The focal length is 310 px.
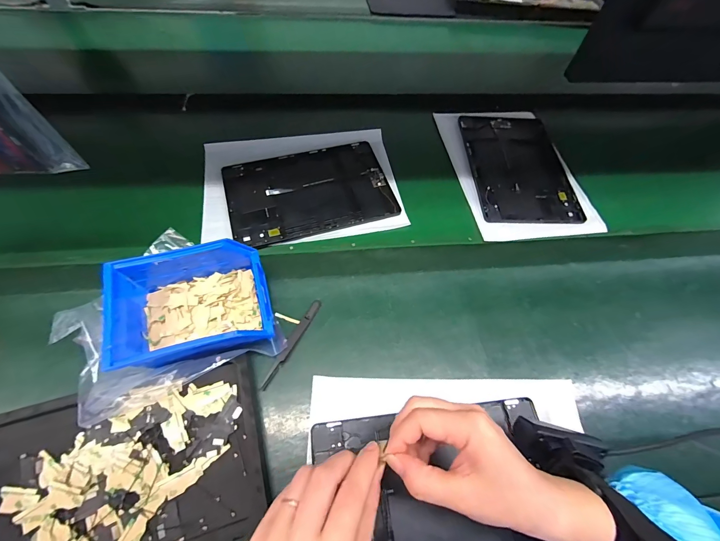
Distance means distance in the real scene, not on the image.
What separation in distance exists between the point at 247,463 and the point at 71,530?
152 millimetres

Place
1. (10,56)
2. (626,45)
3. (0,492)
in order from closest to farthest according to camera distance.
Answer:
1. (0,492)
2. (626,45)
3. (10,56)

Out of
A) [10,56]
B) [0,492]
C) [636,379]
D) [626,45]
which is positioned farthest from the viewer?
[10,56]

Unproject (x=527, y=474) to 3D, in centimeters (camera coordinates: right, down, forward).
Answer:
(11.2, 13.6, 21.0)

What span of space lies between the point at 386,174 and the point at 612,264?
0.350 meters

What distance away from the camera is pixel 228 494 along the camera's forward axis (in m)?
0.287

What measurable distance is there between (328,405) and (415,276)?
18.9 cm

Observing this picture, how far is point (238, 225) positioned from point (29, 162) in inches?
8.41

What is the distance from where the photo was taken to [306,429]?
1.052 ft

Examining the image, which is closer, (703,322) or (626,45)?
(703,322)

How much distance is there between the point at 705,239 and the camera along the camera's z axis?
0.455 meters

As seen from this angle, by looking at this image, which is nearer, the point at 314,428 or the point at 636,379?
the point at 314,428

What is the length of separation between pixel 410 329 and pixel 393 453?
0.168 metres

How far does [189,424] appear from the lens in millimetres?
308

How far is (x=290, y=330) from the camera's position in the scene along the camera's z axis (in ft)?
1.186

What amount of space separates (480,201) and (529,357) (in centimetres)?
24.7

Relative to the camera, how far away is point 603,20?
0.521m

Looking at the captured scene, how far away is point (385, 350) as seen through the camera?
363 millimetres

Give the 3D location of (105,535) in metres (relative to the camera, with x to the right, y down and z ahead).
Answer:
(-0.221, 0.229, 0.272)

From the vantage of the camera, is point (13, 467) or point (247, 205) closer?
point (13, 467)

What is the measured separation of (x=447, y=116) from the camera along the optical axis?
586mm

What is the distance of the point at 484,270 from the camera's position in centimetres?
42.0

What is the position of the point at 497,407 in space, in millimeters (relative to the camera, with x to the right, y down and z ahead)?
(150, 150, 342)
